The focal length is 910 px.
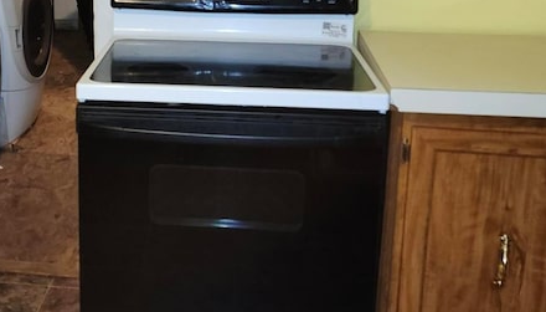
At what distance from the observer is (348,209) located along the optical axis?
6.66 feet

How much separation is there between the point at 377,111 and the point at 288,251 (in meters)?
0.38

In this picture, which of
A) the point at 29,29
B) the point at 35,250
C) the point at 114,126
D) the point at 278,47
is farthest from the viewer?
the point at 29,29

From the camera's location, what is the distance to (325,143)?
198 centimetres

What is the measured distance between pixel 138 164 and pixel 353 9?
794 millimetres

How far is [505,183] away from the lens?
203cm

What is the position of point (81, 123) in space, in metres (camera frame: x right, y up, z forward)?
(-0.42, 0.07, 1.98)

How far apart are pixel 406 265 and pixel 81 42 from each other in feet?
14.8

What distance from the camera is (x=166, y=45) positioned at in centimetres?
240

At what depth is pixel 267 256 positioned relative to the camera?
2.07m

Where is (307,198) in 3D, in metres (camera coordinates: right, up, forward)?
(0.08, -0.09, 2.02)

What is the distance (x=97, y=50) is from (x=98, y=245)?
0.75 m

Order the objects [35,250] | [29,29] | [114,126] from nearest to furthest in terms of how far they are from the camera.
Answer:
1. [114,126]
2. [35,250]
3. [29,29]

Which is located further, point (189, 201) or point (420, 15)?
point (420, 15)

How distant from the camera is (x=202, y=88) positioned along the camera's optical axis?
197cm

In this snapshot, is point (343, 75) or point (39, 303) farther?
point (39, 303)

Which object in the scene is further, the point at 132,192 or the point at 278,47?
the point at 278,47

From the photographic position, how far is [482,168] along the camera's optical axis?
202 centimetres

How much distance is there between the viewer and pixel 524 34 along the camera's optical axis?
258 cm

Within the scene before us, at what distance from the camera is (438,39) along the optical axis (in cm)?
250

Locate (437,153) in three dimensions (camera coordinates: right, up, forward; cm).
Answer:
(36, 1, 202)

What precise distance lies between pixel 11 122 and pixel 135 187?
2266mm

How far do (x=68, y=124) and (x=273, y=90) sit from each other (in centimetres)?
267
